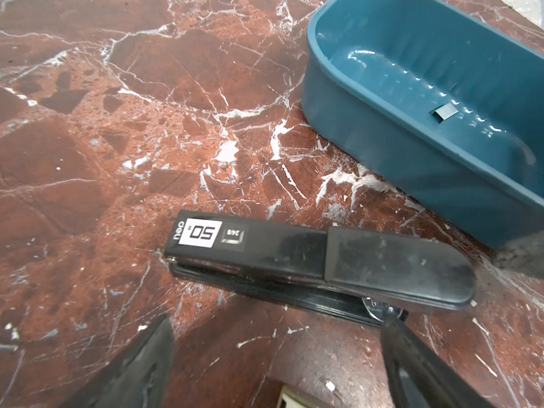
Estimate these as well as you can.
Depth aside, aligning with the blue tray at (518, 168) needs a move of 9.1 inches to the right and 0.0 inches up.
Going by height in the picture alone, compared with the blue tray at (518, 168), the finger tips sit lower.
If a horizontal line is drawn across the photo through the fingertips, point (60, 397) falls below it.
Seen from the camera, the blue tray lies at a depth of 9.1 inches.
